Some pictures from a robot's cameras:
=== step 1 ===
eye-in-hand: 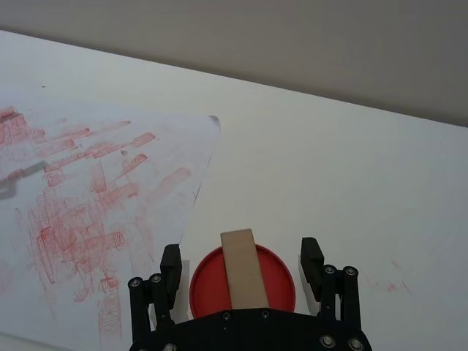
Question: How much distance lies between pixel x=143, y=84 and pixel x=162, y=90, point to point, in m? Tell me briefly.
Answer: About 0.025m, straight-line.

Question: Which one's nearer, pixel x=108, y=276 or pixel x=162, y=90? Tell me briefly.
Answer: Pixel x=108, y=276 is closest.

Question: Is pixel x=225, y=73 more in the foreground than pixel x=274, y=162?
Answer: No

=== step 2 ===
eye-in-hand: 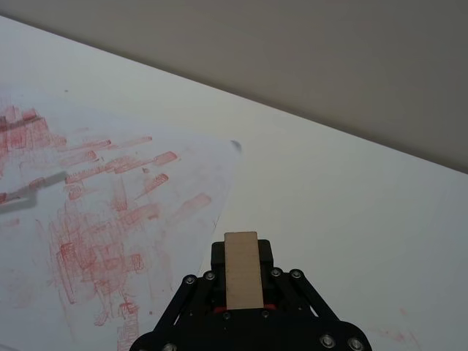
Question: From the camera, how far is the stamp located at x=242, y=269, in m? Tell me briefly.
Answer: 0.147m or so.

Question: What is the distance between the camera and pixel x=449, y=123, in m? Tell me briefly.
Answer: 0.253m from the camera.

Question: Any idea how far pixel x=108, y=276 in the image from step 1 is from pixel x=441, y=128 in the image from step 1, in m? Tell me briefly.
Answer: 0.298m or so.

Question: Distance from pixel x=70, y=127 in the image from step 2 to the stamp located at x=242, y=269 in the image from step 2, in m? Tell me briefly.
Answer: About 0.232m, straight-line.

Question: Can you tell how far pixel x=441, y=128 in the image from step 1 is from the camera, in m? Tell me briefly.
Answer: Pixel x=441, y=128 in the image from step 1 sits about 0.257m away.

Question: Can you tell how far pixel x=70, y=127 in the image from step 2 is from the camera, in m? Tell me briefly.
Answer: Roughly 0.280m.

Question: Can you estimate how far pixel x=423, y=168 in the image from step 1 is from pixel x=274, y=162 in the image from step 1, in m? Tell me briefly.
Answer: About 0.122m apart.

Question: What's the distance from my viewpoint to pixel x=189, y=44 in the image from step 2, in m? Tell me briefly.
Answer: 0.315m.

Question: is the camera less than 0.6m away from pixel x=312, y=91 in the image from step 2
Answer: Yes

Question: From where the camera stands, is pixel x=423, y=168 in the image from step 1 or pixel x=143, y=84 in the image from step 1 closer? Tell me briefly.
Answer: Pixel x=423, y=168 in the image from step 1, I think.

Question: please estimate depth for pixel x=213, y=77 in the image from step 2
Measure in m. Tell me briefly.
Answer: I'd say 0.334m.

